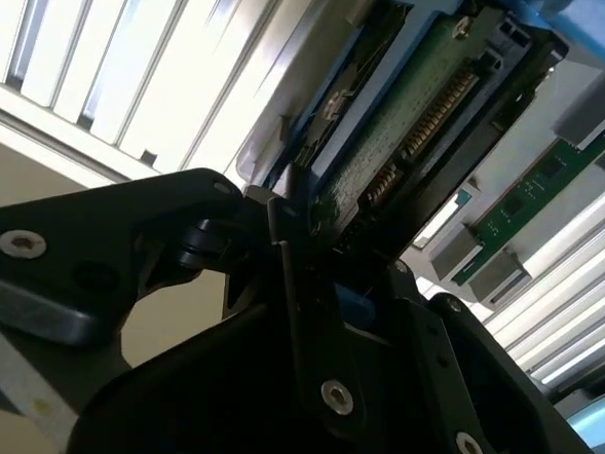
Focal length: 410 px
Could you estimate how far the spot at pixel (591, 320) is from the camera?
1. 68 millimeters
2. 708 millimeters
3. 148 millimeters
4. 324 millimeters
4
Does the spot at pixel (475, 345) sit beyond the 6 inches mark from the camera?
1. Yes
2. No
2
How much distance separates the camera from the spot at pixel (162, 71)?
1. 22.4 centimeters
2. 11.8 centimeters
1
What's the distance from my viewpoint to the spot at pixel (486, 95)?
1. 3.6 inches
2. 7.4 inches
1
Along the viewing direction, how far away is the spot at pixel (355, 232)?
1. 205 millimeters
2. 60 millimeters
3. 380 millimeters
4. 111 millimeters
4
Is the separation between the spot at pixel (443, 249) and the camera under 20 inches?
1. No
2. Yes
2
